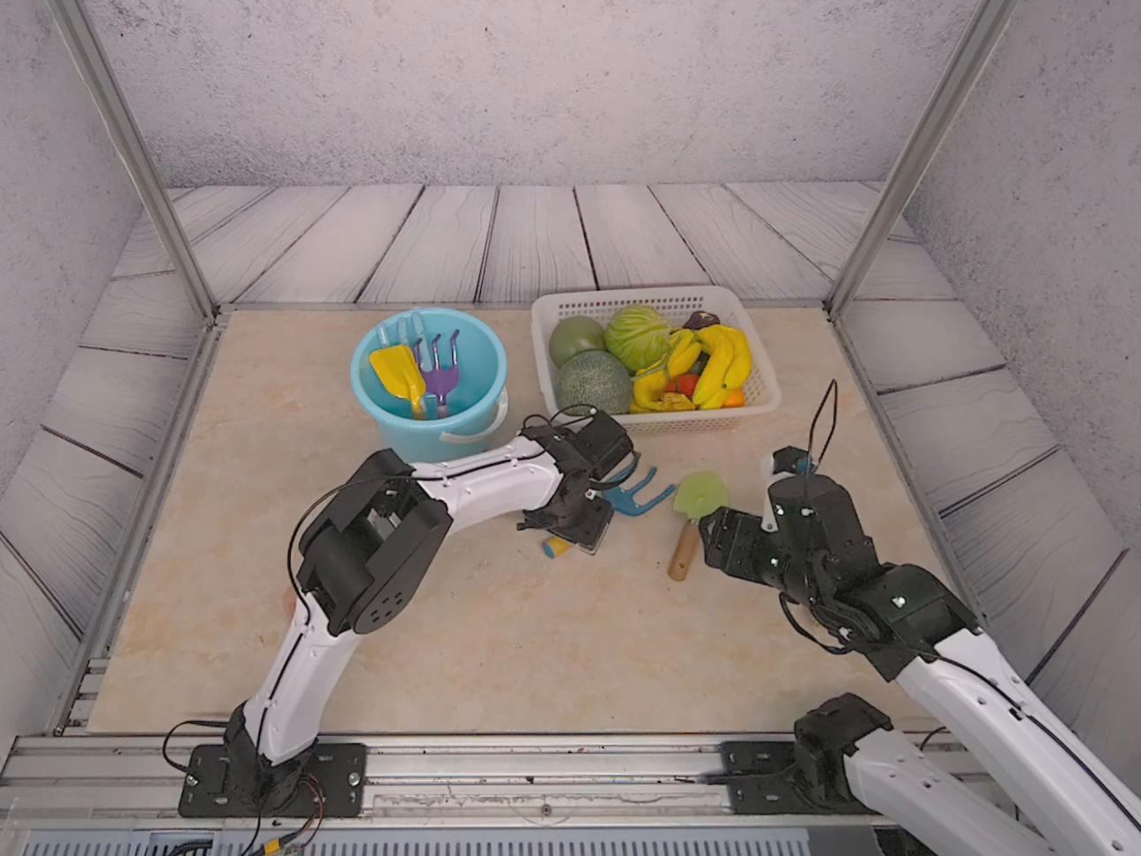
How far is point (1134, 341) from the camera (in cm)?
69.9
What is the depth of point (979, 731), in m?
0.474
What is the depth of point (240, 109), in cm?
98.2
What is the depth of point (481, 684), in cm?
81.4
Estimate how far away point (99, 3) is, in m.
0.867
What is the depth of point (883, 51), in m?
0.924
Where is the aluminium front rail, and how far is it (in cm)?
(29, 778), 76.9 cm
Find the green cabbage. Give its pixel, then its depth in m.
(639, 335), 1.007 m
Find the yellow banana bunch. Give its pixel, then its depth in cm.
(728, 366), 98.8 cm
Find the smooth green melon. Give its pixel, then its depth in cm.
(575, 332), 109.2 cm
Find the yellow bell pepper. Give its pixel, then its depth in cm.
(649, 386), 104.7 cm
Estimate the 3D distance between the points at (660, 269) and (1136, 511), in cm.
70.5
